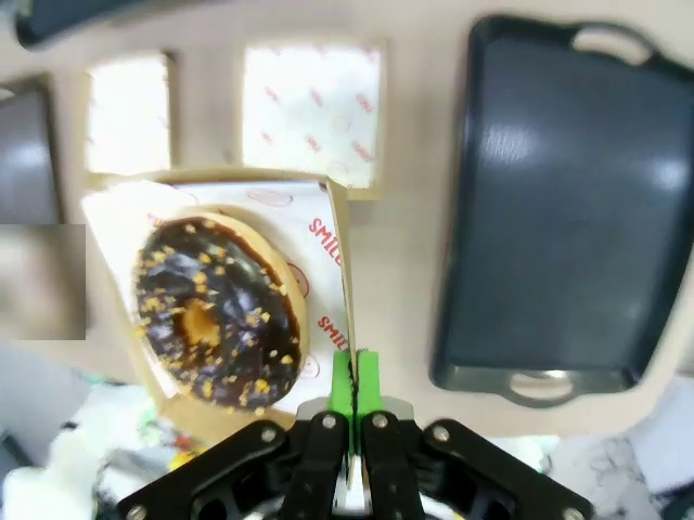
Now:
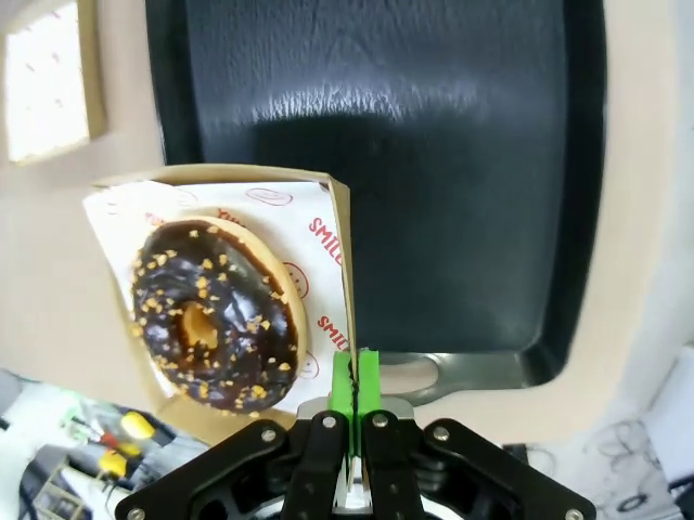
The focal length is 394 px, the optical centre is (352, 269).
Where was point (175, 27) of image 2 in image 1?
[469, 127]
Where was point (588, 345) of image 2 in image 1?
[651, 366]
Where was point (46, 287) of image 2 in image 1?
hidden
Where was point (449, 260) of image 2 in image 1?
[596, 313]
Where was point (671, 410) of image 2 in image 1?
[657, 430]
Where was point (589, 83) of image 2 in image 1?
[690, 221]
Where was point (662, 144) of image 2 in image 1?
out of view
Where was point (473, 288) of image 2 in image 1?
[603, 330]
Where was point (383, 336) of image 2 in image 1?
[544, 358]
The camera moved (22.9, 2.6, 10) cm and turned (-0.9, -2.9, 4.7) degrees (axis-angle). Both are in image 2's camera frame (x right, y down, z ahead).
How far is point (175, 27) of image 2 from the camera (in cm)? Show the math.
In image 1: (469, 127)
Lens distortion: too large to triangulate
Depth ≈ 21.3 cm
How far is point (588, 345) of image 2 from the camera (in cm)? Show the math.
In image 1: (651, 366)
Lens distortion: too large to triangulate
Depth ≈ 28.8 cm
